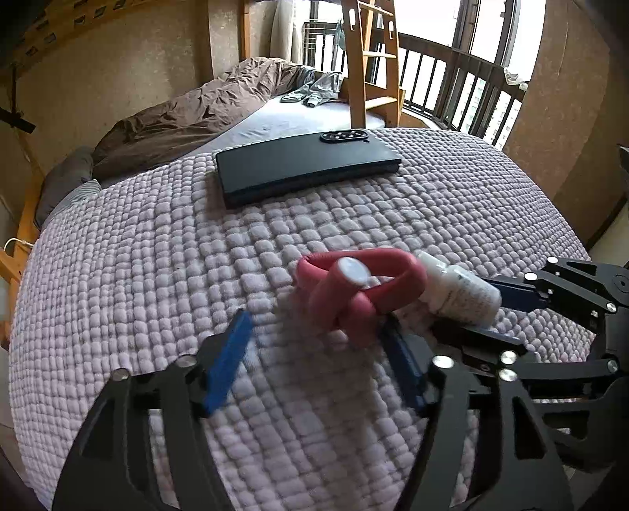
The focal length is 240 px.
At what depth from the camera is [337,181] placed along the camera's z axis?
190mm

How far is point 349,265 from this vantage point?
0.096m

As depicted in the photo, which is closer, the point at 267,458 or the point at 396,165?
the point at 267,458

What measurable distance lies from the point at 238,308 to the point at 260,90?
5.816 feet

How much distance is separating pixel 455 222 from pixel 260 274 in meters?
0.156

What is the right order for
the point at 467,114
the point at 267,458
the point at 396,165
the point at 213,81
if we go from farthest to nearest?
the point at 213,81 > the point at 467,114 > the point at 396,165 > the point at 267,458

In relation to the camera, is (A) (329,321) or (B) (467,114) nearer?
(A) (329,321)

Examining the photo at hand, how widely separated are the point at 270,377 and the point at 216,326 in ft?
0.131

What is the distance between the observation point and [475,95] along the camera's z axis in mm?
1062

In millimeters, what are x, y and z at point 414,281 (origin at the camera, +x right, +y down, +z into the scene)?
(43, 10, 95)

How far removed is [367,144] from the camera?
0.678ft

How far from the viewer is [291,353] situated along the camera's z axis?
11.3 centimetres

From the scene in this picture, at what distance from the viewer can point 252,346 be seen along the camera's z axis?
115 millimetres

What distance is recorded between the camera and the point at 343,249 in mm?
153

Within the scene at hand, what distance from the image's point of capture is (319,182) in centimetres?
18.4

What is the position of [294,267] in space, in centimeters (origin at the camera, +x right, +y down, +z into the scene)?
(-1.0, 0.6, 14.2)

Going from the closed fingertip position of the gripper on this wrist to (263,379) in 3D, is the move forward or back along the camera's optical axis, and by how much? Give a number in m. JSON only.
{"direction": "back", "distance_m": 0.026}

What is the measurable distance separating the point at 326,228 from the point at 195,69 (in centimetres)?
239.2

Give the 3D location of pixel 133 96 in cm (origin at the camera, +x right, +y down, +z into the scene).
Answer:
(-144.2, -130.3, 122.0)

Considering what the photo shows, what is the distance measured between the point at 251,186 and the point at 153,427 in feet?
0.546

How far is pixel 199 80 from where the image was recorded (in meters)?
1.624

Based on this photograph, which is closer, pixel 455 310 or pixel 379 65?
pixel 455 310

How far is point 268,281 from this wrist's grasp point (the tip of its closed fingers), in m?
0.033

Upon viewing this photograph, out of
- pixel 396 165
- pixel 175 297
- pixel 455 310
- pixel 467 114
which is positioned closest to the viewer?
pixel 455 310

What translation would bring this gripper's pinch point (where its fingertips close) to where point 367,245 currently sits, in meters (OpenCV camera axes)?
(0.037, -0.043, 0.024)

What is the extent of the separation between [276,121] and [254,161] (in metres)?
1.197

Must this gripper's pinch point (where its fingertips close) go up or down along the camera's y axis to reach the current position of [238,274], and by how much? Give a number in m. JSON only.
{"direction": "up", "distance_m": 0.024}
